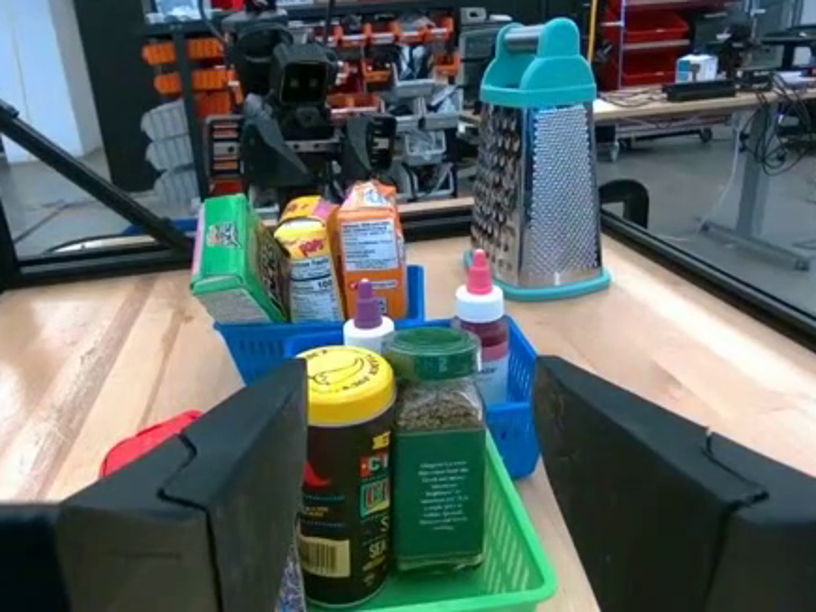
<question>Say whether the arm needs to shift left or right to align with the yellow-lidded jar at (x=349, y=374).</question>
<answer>Left.</answer>
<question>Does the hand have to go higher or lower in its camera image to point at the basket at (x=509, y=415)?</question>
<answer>Down.</answer>
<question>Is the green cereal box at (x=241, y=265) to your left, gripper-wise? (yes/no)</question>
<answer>Yes.</answer>
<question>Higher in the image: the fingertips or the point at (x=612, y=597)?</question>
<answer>The fingertips.</answer>
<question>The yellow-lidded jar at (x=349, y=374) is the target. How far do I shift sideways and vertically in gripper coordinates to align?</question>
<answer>Left: 0.015 m / down: 0.069 m.</answer>
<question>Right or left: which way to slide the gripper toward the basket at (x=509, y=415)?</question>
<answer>Right.</answer>
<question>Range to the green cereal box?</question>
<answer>0.392 m.</answer>
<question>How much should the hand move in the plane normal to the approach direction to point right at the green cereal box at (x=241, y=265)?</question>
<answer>Left: 0.088 m / down: 0.075 m.</answer>
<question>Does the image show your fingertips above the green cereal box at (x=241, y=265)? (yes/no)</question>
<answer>No.</answer>
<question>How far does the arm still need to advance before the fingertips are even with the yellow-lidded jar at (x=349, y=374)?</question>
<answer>0.122 m.</answer>
